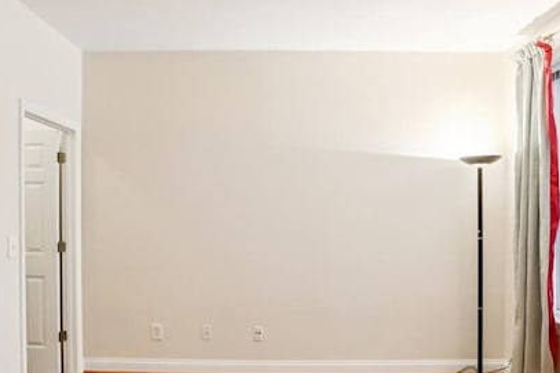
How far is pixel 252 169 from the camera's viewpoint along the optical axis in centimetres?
374

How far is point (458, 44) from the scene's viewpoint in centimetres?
367

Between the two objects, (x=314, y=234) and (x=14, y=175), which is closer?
(x=14, y=175)

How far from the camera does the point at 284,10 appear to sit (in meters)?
3.03

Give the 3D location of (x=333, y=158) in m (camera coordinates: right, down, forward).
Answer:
(0.43, -0.21, 3.75)

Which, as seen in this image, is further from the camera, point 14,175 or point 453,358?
point 453,358

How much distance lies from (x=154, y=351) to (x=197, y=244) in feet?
3.11

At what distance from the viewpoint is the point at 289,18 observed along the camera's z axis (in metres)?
3.16

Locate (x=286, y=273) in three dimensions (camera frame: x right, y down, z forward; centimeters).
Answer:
(5, 71, 367)

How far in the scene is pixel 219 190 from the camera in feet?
12.2

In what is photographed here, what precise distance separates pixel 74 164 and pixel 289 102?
1.79 meters

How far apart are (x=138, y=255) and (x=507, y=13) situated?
3168 millimetres

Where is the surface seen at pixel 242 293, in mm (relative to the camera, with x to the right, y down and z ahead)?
(-304, 879, 3657)

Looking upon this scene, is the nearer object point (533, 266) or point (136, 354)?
point (533, 266)

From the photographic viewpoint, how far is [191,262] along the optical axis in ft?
12.1

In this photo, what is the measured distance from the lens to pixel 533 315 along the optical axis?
300 cm

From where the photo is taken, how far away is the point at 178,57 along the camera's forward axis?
380 cm

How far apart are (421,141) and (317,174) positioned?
2.91ft

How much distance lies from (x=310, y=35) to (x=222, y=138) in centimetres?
104

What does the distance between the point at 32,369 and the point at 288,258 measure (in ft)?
7.40

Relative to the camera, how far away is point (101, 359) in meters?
3.61
